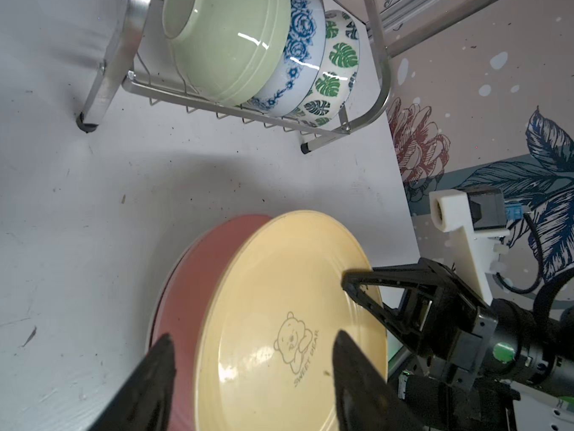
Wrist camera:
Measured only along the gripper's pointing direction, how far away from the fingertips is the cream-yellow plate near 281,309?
~10.4 centimeters

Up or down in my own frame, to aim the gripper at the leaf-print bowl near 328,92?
up

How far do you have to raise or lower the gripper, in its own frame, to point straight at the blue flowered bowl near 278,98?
up by 3.3 centimeters

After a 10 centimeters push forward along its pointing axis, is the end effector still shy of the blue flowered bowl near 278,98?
yep

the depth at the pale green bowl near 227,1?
~19.9 centimeters

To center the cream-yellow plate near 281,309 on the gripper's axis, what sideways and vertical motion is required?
right by 2.5 centimeters, down by 10.6 centimeters

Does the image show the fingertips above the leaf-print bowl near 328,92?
nope

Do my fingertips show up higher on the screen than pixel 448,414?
yep

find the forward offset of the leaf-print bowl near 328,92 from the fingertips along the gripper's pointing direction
~23.6 centimeters

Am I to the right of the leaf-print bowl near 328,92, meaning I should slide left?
nope

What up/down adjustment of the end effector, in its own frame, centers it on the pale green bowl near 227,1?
up by 10.3 centimeters

